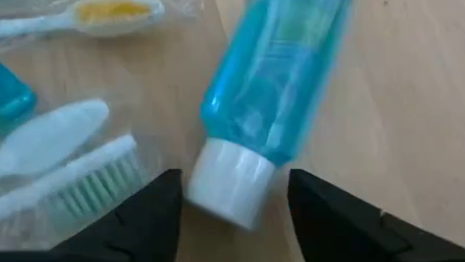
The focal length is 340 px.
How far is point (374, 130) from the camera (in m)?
0.12
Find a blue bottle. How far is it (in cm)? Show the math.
Pixel: (268, 84)
Edge pixels: (221, 64), (314, 109)
Size in the image = √((314 − 221)² + (109 − 64)²) = 103 px
True size ≈ 3.1 cm
Distance = focal length × true size ÷ size in the image = 340 × 3.1 ÷ 103 = 10.2 cm
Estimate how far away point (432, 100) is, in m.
0.12
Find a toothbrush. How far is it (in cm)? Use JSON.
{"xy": [47, 138], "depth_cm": 9.5}
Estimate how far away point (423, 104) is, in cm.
12.4
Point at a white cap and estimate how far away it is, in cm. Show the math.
Pixel: (234, 171)
Edge pixels: (195, 167), (266, 196)
Size in the image = √((266 − 195)² + (196 − 167)²) = 77 px
True size ≈ 2.2 cm
Distance = focal length × true size ÷ size in the image = 340 × 2.2 ÷ 77 = 9.7 cm
